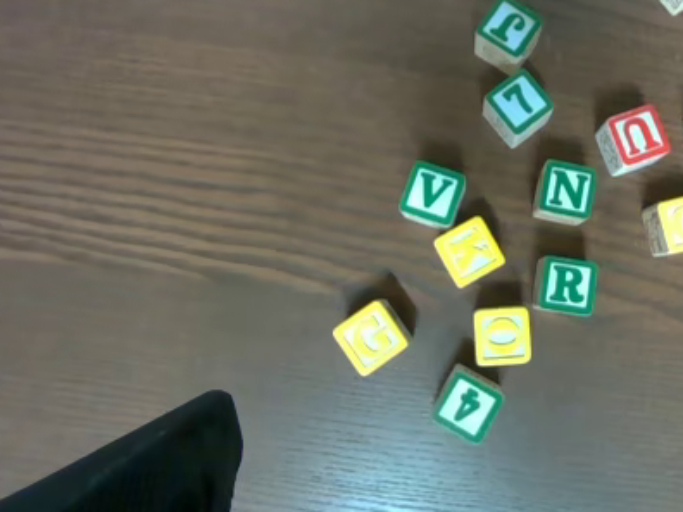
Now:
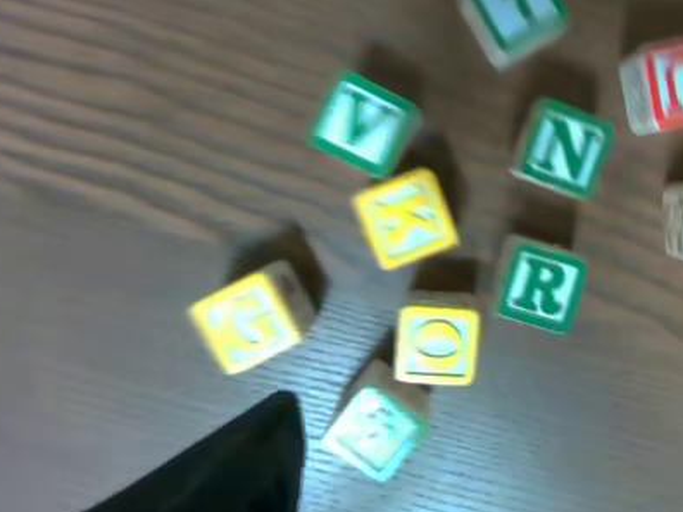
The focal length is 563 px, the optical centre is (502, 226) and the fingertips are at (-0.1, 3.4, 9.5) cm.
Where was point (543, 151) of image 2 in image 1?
[553, 193]
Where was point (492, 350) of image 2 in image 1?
[540, 338]
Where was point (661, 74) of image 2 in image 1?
[621, 132]
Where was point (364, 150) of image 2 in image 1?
[436, 209]
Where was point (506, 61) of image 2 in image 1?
[518, 141]
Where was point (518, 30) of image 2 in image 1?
[523, 119]
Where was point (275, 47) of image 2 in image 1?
[365, 157]
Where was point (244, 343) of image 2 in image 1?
[369, 352]
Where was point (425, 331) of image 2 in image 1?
[493, 327]
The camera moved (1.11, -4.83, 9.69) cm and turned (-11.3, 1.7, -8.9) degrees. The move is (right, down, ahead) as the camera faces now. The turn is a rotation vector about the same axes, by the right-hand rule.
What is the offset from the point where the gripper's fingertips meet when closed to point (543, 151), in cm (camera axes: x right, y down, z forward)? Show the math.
Same point in image 1: (553, 193)
Lens distortion: small
Without the rotation = (553, 193) rotated by (11.3, -1.7, 8.9) degrees = (551, 87)
Disparity in y = 87 - 151 = -64 px
Pixels from centre = 87 - 226 = -139 px
Depth = (focal length * move down - pixels from centre * move ahead) / disparity = (563 * (-4.83) - (-139) * 9.69) / (-64) = (-2719.29 - (-1346.91)) / (-64) = -1372.38 / (-64) = 21.4 cm
Right of the camera = (x - centre x) * depth / focal length = (543 - 502) * 21.4 / 563 = 1.6 cm
Down from the camera = (y - centre y) * depth / focal length = (151 - 226) * 21.4 / 563 = -2.9 cm
From the fingertips = (right, down, depth) - fingertips = (1.6, -2.9, 21.4) - (-0.1, 3.4, 9.5) = (1.7, -6.3, 11.9) cm
Between the fingers? no
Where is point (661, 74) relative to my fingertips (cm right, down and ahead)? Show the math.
Same point in image 1: (621, 132)
Lens distortion: small
Without the rotation = (621, 132) rotated by (11.3, -1.7, 8.9) degrees = (632, 34)
Disparity in y = 34 - 74 = -40 px
Pixels from centre = 34 - 226 = -192 px
Depth = (focal length * move down - pixels from centre * move ahead) / disparity = (563 * (-4.83) - (-192) * 9.69) / (-40) = (-2719.29 - (-1860.48)) / (-40) = -858.81 / (-40) = 21.5 cm
Right of the camera = (x - centre x) * depth / focal length = (661 - 502) * 21.5 / 563 = 6.1 cm
Down from the camera = (y - centre y) * depth / focal length = (74 - 226) * 21.5 / 563 = -5.8 cm
From the fingertips = (right, down, depth) - fingertips = (6.1, -5.8, 21.5) - (-0.1, 3.4, 9.5) = (6.2, -9.2, 12.0) cm
Between the fingers? no
